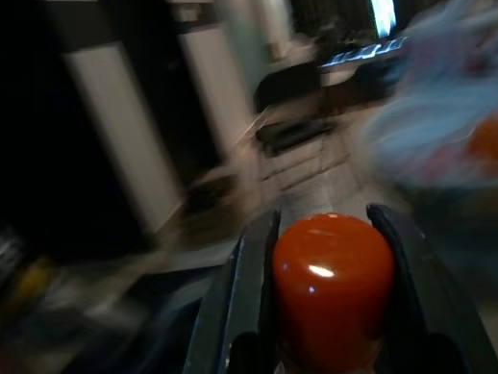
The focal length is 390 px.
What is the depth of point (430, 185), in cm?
25.9
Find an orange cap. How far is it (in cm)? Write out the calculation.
Position in the image: (332, 291)
Opposite edges: (276, 301), (387, 301)
Size in pixels = 387 - 276 = 111 px
Actual size ≈ 2.2 cm
Distance = focal length * actual size / size in pixels = 390 * 2.2 / 111 = 7.7 cm
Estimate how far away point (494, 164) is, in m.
0.250
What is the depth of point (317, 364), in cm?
7.8
